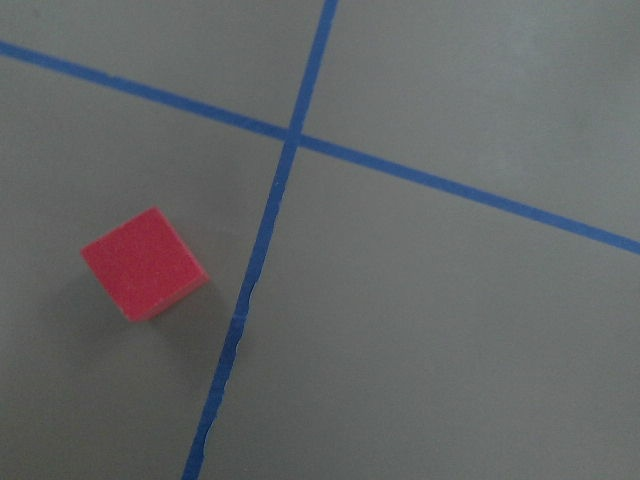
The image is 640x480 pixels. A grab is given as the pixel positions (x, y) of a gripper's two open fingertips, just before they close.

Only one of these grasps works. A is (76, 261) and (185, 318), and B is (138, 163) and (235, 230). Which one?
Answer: A

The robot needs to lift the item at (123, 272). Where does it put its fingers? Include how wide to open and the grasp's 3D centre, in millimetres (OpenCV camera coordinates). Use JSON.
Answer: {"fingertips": [[103, 300], [201, 234]], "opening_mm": 72, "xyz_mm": [-105, 16, 293]}

